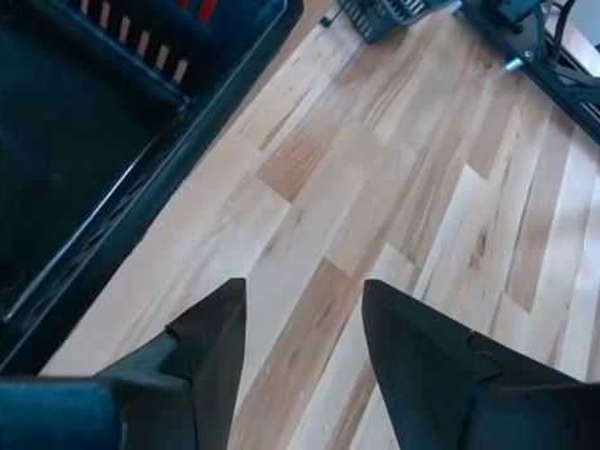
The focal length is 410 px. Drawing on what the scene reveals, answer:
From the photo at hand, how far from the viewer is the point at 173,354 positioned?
0.208 ft

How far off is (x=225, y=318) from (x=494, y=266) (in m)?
0.40

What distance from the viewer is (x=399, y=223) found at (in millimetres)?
377

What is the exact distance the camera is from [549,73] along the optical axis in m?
0.55

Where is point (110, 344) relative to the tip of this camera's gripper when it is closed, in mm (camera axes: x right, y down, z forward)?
(-121, 54, 134)

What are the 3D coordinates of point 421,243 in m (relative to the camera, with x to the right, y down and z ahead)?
(0.112, 0.017, 0.382)

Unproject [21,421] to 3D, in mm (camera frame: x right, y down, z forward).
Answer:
(-24, 17, 33)

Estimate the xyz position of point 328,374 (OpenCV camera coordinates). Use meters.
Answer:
(0.021, 0.112, 0.304)

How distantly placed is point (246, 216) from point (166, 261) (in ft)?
0.23

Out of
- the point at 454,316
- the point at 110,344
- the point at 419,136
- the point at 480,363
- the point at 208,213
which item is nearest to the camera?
the point at 480,363

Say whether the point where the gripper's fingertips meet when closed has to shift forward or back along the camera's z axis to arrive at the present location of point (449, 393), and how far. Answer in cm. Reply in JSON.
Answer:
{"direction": "back", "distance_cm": 4.2}

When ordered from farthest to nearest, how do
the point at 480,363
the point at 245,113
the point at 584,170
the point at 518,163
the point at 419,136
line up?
the point at 584,170, the point at 518,163, the point at 419,136, the point at 245,113, the point at 480,363

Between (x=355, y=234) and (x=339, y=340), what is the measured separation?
0.299 ft

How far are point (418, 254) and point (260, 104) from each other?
0.639 ft

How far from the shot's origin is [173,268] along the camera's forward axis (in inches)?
10.80

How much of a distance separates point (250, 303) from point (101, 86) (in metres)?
0.18

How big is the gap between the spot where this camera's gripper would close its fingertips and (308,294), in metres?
0.21

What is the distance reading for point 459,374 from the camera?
0.06m

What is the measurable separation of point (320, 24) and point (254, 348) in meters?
0.32

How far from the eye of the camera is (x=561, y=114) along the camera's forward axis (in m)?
0.57

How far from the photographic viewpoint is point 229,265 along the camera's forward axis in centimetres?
29.3

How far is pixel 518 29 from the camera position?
1.737ft

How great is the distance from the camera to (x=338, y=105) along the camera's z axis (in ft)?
1.27

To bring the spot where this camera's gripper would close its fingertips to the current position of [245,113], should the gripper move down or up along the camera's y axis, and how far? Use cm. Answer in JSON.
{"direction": "up", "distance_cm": 11.3}

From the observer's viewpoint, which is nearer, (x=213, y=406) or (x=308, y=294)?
(x=213, y=406)

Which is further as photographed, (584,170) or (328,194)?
(584,170)
